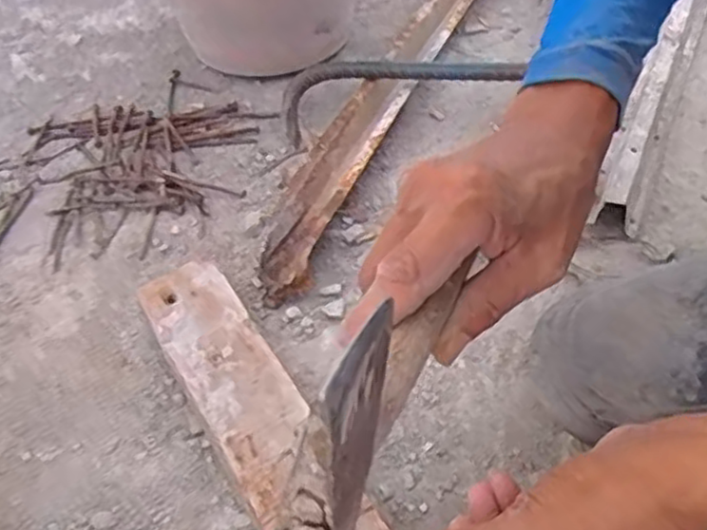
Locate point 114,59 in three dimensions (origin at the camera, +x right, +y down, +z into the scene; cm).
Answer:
(-24.1, -21.3, 74.2)

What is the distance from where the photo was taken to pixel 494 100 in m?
0.63

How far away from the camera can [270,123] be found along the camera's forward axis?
63.8cm

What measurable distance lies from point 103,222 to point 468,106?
0.32 meters

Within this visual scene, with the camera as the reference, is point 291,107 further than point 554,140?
Yes

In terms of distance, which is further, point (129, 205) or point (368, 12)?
point (368, 12)

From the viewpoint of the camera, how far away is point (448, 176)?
11.62 inches

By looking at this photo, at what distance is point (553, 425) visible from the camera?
1.375ft

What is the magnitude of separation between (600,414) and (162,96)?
19.76 inches

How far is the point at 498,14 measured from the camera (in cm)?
73.5

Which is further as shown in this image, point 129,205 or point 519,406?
point 129,205

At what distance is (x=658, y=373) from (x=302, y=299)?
239mm

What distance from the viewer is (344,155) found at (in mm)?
581

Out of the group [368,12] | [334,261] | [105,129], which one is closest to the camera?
[334,261]

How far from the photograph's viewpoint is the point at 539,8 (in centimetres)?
73.2

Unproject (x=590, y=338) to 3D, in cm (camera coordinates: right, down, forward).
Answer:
(13.5, 4.1, 39.4)

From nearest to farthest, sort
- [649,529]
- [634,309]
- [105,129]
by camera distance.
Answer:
[649,529] < [634,309] < [105,129]

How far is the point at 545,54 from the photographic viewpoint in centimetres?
35.1

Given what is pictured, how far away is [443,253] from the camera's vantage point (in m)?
0.28

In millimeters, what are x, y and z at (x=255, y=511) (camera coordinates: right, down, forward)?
(-46, 120, 379)

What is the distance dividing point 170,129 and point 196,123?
0.02 meters

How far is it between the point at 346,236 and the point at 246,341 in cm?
12.7

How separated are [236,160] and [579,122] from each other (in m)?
0.35
